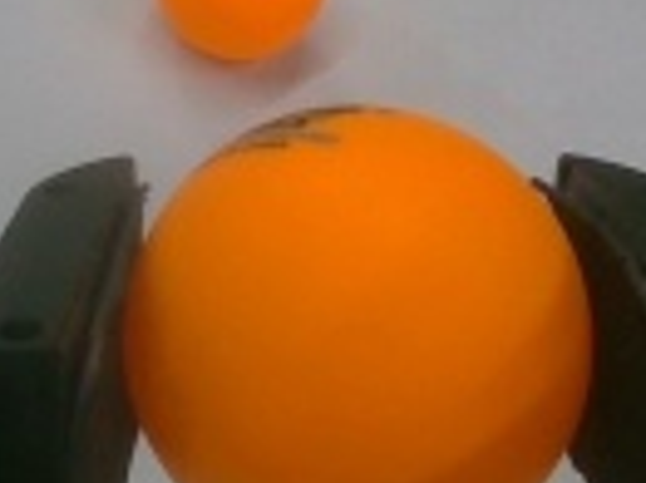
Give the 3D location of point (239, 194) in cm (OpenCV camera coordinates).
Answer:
(-0.6, -0.3, 7.5)

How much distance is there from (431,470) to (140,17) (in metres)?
0.20

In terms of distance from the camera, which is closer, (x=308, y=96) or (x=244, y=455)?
(x=244, y=455)

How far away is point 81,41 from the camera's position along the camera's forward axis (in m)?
0.25

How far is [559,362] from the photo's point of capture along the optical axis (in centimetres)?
7.7

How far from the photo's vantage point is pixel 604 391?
8.4cm

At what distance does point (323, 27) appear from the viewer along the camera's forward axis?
0.27m

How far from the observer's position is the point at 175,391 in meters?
0.08

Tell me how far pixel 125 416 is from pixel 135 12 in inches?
7.39

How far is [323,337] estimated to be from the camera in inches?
2.76

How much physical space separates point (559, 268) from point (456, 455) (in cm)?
1.5

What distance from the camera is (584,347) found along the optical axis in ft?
0.27

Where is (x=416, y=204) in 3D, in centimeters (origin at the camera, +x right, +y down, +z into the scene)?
(0.6, -0.3, 7.2)

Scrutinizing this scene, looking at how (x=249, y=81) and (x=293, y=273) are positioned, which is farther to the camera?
(x=249, y=81)

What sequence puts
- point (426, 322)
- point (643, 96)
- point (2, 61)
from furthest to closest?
point (643, 96)
point (2, 61)
point (426, 322)

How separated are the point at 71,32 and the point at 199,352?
190mm

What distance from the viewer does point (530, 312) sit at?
7.4cm

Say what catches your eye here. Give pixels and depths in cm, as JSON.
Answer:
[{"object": "orange ball", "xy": [347, 337], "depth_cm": 7.0}]
